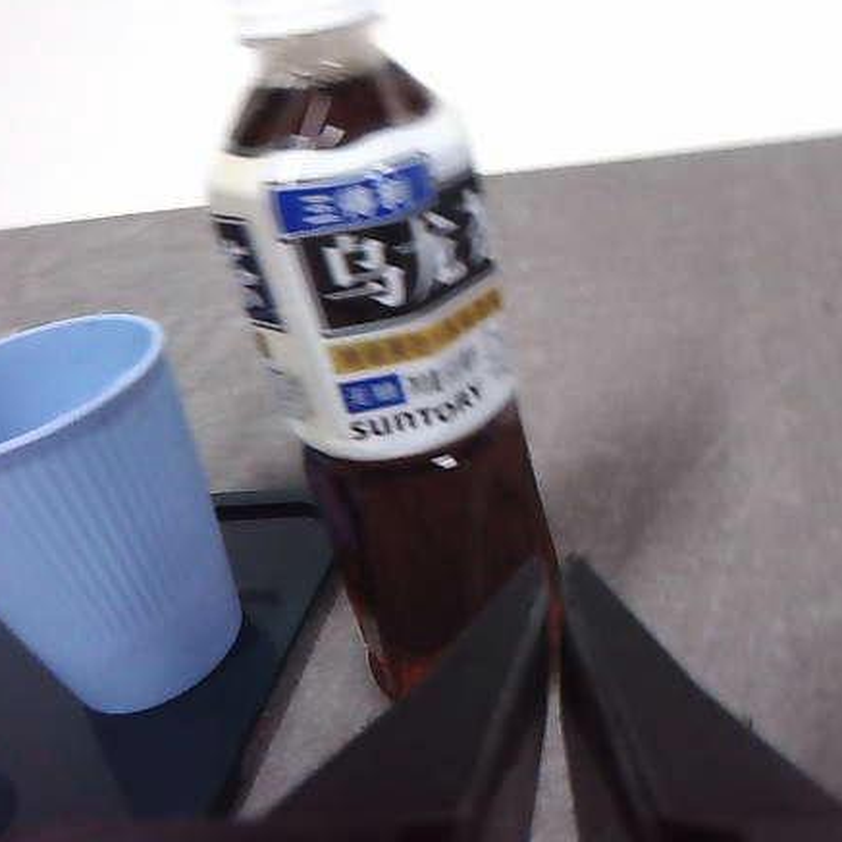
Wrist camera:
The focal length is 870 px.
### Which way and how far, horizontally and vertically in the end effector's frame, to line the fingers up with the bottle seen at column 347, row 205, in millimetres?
left 42, up 41

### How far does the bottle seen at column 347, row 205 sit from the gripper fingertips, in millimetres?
95

